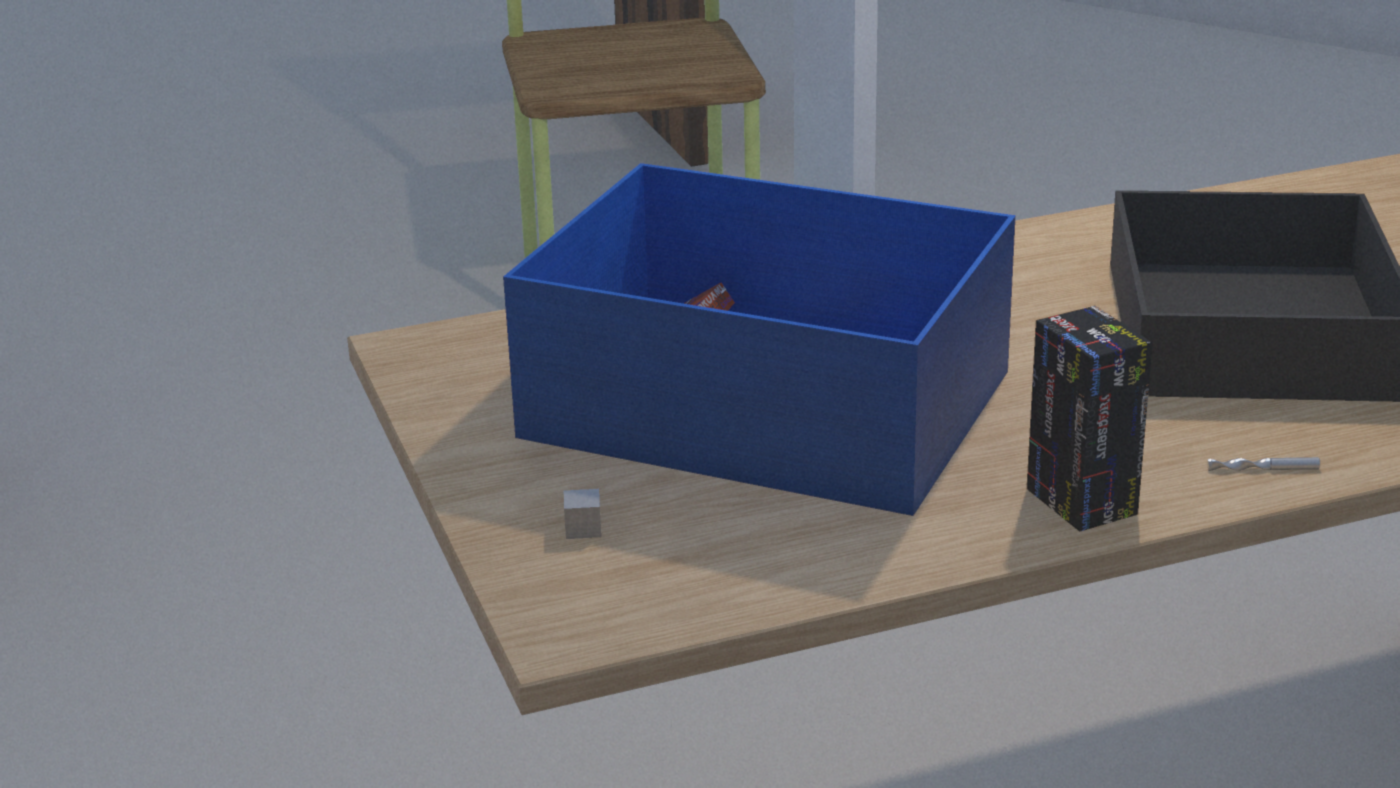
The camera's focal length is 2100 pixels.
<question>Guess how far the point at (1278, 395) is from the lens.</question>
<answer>The camera is 2.04 m from the point at (1278, 395).</answer>
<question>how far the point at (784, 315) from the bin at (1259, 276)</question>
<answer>Roughly 0.53 m.</answer>
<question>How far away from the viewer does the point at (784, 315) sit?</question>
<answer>About 2.18 m.</answer>
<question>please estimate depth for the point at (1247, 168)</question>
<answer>It's 4.53 m away.</answer>
